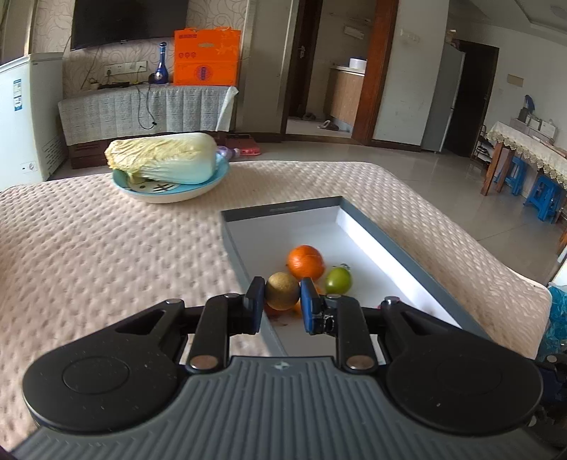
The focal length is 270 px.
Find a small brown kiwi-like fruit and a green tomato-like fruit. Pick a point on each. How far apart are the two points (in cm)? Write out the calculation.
Small brown kiwi-like fruit: at (282, 288), depth ≈ 13.9 cm
Green tomato-like fruit: at (339, 278), depth ≈ 25.1 cm
Offset across the image ≈ 5.9 cm
Depth offset = 25.1 − 13.9 = 11.2 cm
Straight-line distance = √(offset across the image² + depth offset²) = √(5.9² + 11.2²) = 12.7 cm
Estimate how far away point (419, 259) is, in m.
0.335
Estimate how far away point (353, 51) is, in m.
3.029
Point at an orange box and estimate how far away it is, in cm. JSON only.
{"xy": [205, 58], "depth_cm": 133.2}
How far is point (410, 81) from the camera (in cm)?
230.7
